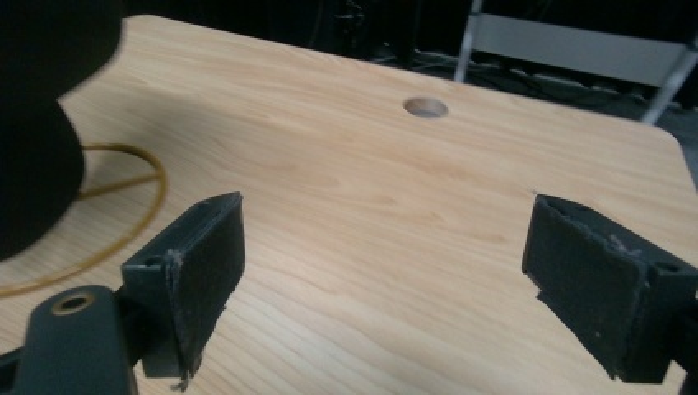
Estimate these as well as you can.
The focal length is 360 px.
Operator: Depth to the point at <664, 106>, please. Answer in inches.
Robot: 50.8 inches
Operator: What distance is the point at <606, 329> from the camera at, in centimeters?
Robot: 6.9 centimeters
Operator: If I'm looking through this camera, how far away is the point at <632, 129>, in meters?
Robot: 0.385 meters
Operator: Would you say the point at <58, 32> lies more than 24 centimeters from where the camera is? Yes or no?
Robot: no
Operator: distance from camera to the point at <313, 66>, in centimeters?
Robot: 48.7 centimeters
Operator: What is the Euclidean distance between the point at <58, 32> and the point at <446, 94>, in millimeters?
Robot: 373 millimeters
